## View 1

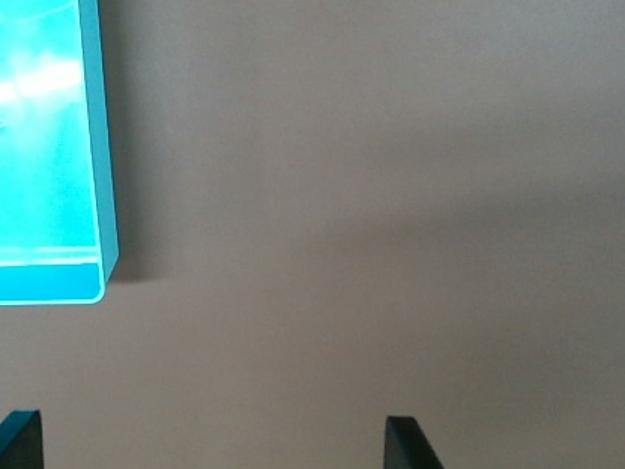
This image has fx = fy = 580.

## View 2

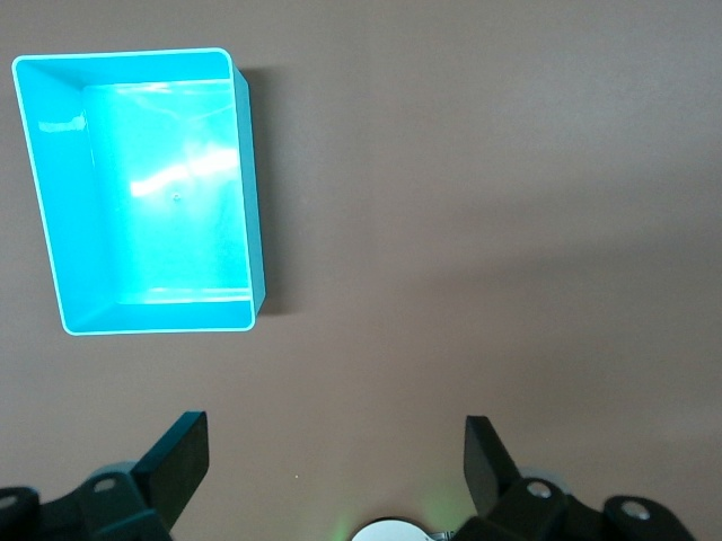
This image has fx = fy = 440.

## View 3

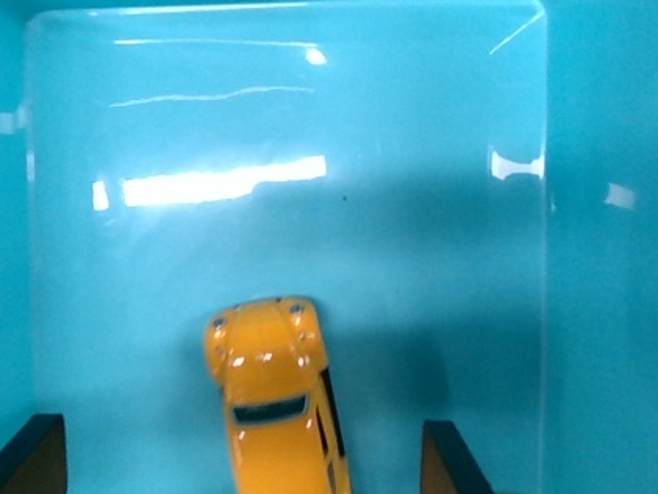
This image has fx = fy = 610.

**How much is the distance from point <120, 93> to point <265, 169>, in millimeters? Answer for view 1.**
It comes to 166 millimeters.

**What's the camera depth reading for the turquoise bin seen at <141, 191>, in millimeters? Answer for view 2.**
I'd estimate 600 millimeters.

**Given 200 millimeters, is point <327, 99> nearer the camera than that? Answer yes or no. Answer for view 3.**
No.

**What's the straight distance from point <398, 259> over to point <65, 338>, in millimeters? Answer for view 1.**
roughly 378 millimeters

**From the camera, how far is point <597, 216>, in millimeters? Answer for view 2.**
I'd estimate 600 millimeters.

